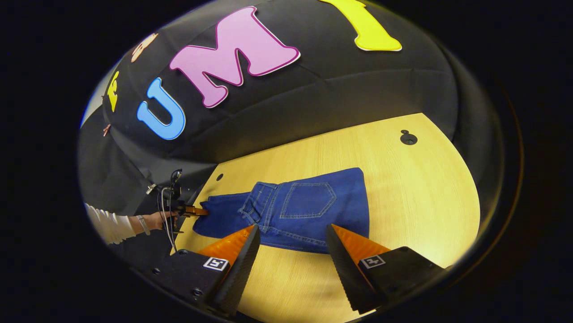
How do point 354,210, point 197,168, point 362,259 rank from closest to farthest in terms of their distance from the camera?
point 362,259, point 354,210, point 197,168

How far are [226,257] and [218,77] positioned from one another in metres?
0.469

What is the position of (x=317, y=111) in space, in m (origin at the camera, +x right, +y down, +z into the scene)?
(0.093, -0.189, 0.406)

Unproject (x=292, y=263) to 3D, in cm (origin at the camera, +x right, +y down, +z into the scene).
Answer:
(1.1, 23.5, 23.5)

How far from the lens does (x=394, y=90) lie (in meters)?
0.290

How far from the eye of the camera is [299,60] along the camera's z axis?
0.907ft

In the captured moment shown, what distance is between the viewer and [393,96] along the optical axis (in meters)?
0.308

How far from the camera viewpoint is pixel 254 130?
0.495 metres

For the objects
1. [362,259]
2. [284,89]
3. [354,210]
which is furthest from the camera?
[284,89]

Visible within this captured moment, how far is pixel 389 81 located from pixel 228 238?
532 millimetres

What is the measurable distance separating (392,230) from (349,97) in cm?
40.0

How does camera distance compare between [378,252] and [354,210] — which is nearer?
[378,252]

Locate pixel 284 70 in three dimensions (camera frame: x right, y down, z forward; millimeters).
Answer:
(-8, -285, 303)

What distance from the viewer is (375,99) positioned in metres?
0.336

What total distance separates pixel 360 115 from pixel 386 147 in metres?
0.149

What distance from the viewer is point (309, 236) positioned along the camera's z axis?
0.262m

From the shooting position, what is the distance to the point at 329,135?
485mm

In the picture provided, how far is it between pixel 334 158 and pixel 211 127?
46.1cm

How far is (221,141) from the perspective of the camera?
546 millimetres

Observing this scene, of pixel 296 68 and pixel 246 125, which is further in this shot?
pixel 246 125

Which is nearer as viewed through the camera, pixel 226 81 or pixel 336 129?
pixel 226 81

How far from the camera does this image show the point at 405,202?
212mm

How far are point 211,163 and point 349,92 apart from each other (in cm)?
74.3
